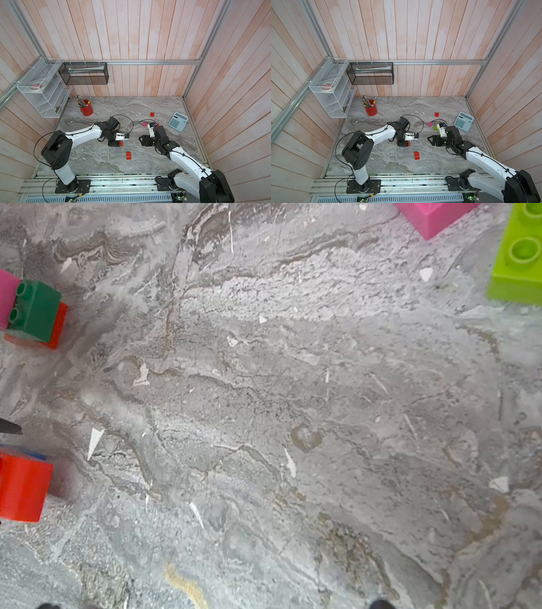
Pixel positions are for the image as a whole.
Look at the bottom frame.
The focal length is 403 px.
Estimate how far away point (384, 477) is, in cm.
17.2
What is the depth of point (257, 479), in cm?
19.9
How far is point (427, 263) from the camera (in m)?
0.18
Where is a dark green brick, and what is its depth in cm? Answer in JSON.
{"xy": [34, 308], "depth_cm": 25.4}
